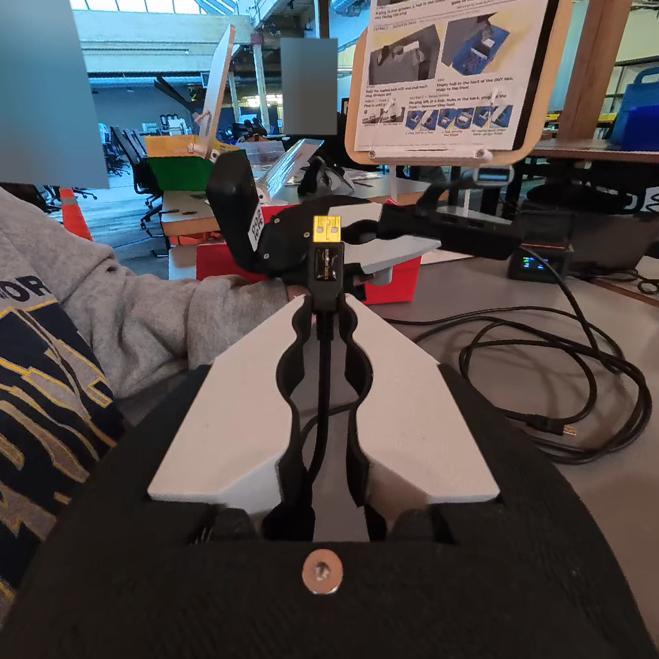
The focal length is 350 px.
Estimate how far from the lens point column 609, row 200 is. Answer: 219.8 centimeters
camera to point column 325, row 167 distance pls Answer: 100.2 centimeters
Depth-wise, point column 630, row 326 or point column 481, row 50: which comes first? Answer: point column 630, row 326
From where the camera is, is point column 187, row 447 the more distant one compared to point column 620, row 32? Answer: no
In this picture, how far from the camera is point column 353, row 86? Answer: 65.9 centimeters
